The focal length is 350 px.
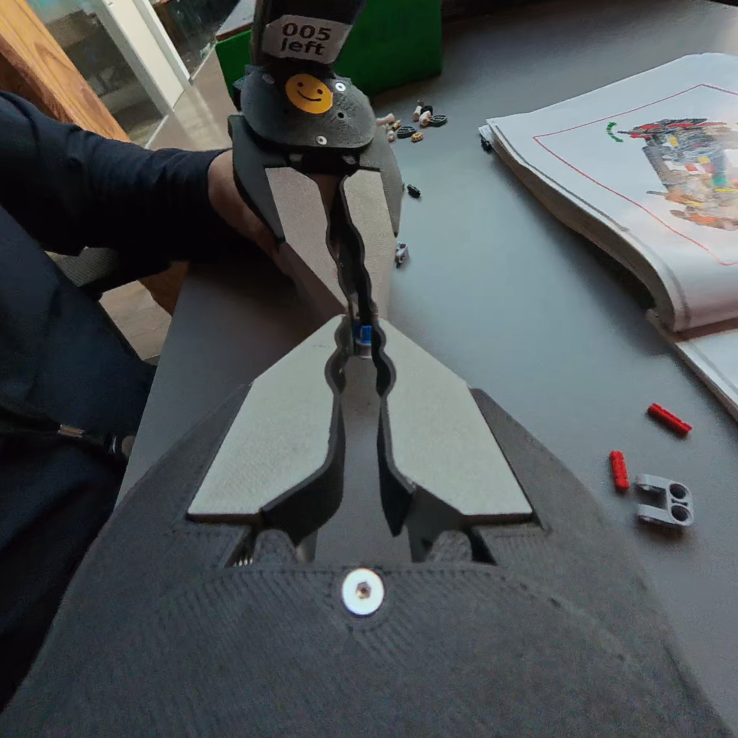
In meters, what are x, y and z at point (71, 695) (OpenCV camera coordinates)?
(-0.035, 0.038, 0.041)

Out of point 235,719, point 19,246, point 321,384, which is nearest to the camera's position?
point 235,719

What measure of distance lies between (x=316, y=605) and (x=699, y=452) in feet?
0.567

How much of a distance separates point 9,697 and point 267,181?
341 millimetres

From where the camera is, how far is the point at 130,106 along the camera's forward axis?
360.6 cm

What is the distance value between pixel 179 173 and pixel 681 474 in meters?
0.374

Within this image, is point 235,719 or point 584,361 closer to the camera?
point 235,719

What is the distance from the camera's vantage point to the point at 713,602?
0.124m

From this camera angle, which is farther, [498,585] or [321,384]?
[321,384]

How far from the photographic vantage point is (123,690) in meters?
0.042

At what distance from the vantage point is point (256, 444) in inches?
3.07

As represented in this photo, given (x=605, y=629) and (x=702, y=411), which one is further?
(x=702, y=411)

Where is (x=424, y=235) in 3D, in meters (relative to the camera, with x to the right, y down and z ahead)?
(0.042, -0.106, 0.266)

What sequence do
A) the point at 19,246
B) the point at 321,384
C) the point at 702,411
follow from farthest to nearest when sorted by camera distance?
the point at 19,246, the point at 702,411, the point at 321,384

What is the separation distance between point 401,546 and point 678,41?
0.512m

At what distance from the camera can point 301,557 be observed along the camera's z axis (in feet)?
0.516

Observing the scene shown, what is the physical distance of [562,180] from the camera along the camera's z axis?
23.3cm

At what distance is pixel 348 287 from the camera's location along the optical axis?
21.2 cm

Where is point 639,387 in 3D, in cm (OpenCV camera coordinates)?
(12.6, 0.7, 16.6)

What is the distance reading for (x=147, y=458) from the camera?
217 millimetres

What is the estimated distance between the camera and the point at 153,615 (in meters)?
0.048

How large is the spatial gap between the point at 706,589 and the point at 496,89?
456mm

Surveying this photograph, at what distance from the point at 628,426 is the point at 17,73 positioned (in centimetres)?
105.0
